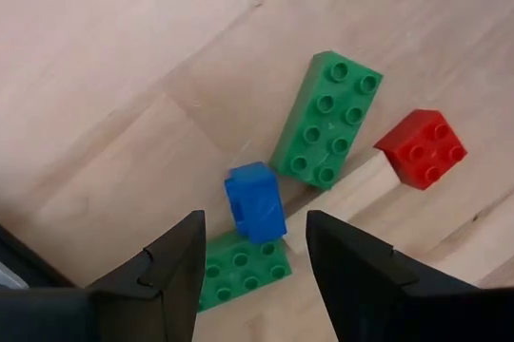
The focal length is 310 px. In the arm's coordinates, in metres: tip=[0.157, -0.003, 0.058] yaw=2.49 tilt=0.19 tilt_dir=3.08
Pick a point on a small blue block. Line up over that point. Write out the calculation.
Small blue block: pixel (256, 201)
Where the gripper would land: (232, 193)
Offset right in the image ≈ 0.011 m
Offset up in the image ≈ -0.003 m
Image right, in the arm's axes = (cos(yaw), sin(yaw)) = (cos(2.49), sin(2.49)) = (-0.795, 0.606)
Image up, in the arm's axes = (-sin(yaw), cos(yaw)) = (-0.606, -0.795)
Move = offset right · image right + offset up · image up = 0.011 · (-0.795, 0.606) + (-0.003) · (-0.606, -0.795) = (-0.007, 0.009) m
Target = tip + move = (0.157, -0.003) + (-0.007, 0.009) = (0.150, 0.006) m
Distance to move = √((-0.007)² + 0.009²) = 0.011 m
Lined up already (within 0.02 m)? 0.011 < 0.02, so yes
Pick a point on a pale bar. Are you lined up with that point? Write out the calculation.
Pale bar: pixel (350, 190)
Where the gripper would land: (232, 193)
Offset right in the image ≈ 0.068 m
Offset up in the image ≈ -0.006 m
Image right, in the arm's axes = (cos(yaw), sin(yaw)) = (cos(2.49), sin(2.49)) = (-0.795, 0.606)
Image up, in the arm's axes = (-sin(yaw), cos(yaw)) = (-0.606, -0.795)
Move = offset right · image right + offset up · image up = 0.068 · (-0.795, 0.606) + (-0.006) · (-0.606, -0.795) = (-0.050, 0.046) m
Target = tip + move = (0.157, -0.003) + (-0.050, 0.046) = (0.107, 0.043) m
Distance to move = √((-0.050)² + 0.046²) = 0.068 m
Lined up (within 0.02 m)? 0.068 ≥ 0.02, so no
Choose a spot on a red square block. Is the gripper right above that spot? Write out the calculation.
Red square block: pixel (421, 147)
Where the gripper would land: (232, 193)
Offset right in the image ≈ 0.102 m
Offset up in the image ≈ 0.019 m
Image right, in the arm's axes = (cos(yaw), sin(yaw)) = (cos(2.49), sin(2.49)) = (-0.795, 0.606)
Image up, in the arm's axes = (-sin(yaw), cos(yaw)) = (-0.606, -0.795)
Move = offset right · image right + offset up · image up = 0.102 · (-0.795, 0.606) + 0.019 · (-0.606, -0.795) = (-0.093, 0.047) m
Target = tip + move = (0.157, -0.003) + (-0.093, 0.047) = (0.064, 0.044) m
Distance to move = √((-0.093)² + 0.047²) = 0.104 m
Lined up (within 0.02 m)? 0.104 ≥ 0.02, so no
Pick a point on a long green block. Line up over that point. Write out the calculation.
Long green block: pixel (327, 120)
Where the gripper would land: (232, 193)
Offset right in the image ≈ 0.050 m
Offset up in the image ≈ 0.034 m
Image right, in the arm's axes = (cos(yaw), sin(yaw)) = (cos(2.49), sin(2.49)) = (-0.795, 0.606)
Image up, in the arm's axes = (-sin(yaw), cos(yaw)) = (-0.606, -0.795)
Move = offset right · image right + offset up · image up = 0.050 · (-0.795, 0.606) + 0.034 · (-0.606, -0.795) = (-0.060, 0.003) m
Target = tip + move = (0.157, -0.003) + (-0.060, 0.003) = (0.097, 0.000) m
Distance to move = √((-0.060)² + 0.003²) = 0.060 m
Lined up already (within 0.02 m)? 0.060 ≥ 0.02, so no
